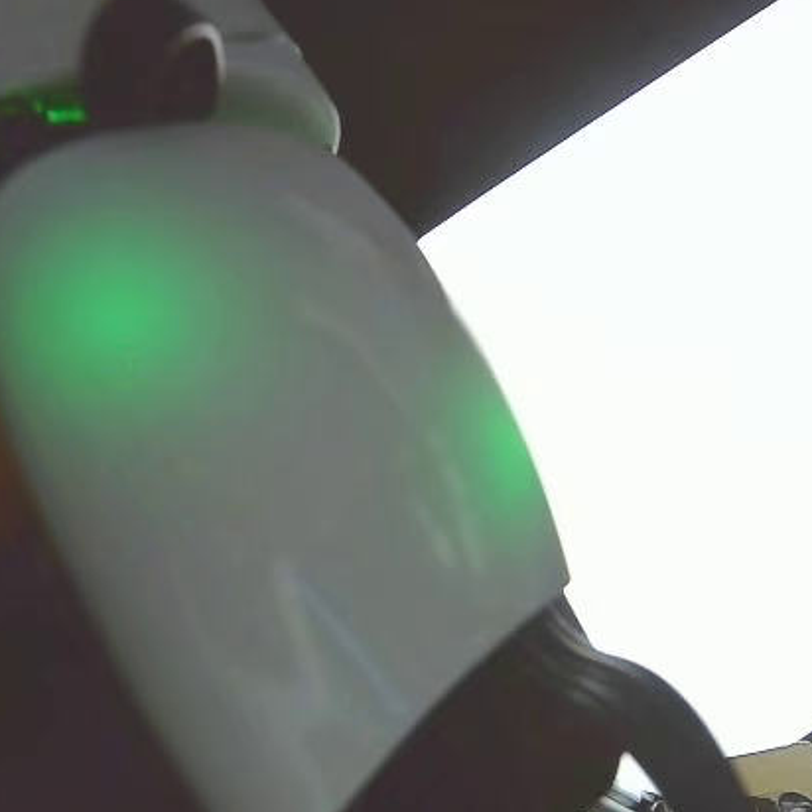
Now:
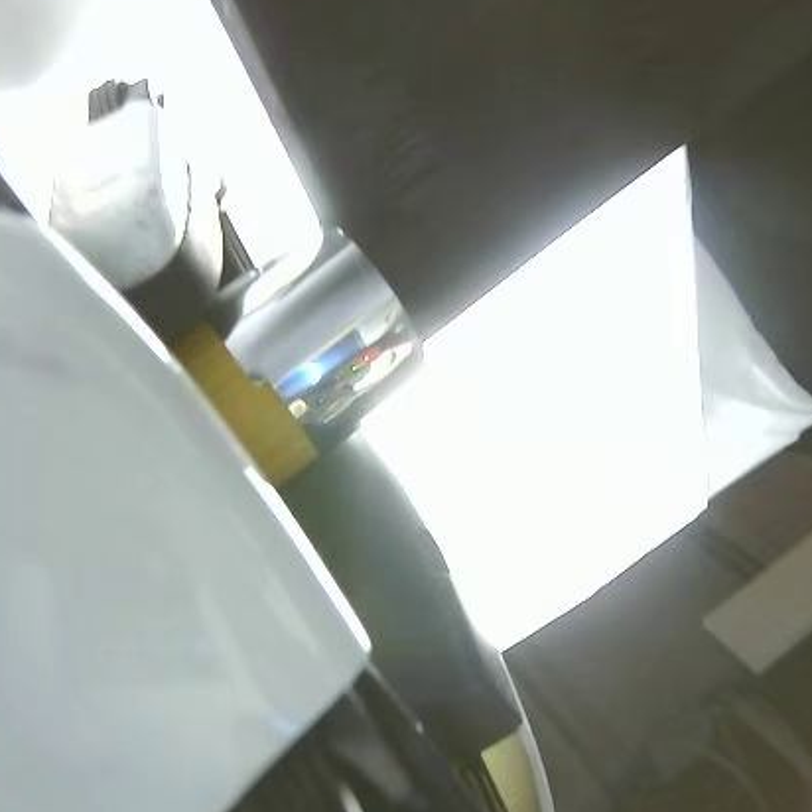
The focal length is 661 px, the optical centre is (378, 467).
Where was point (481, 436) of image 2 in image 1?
[784, 487]
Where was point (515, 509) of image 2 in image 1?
[802, 581]
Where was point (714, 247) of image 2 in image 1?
out of view
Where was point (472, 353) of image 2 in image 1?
[791, 383]
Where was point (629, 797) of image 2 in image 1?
out of view
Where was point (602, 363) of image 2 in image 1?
out of view
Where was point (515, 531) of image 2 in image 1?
[797, 609]
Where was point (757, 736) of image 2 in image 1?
out of view
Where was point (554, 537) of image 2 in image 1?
out of view
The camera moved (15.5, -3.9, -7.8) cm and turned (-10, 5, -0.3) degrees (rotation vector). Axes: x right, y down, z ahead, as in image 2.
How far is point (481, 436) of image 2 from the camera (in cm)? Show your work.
Match in image 1: (784, 487)
Lens distortion: too large to triangulate
Depth: about 53.9 cm
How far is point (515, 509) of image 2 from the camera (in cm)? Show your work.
Match in image 1: (802, 581)
Lens distortion: too large to triangulate
Depth: about 60.5 cm
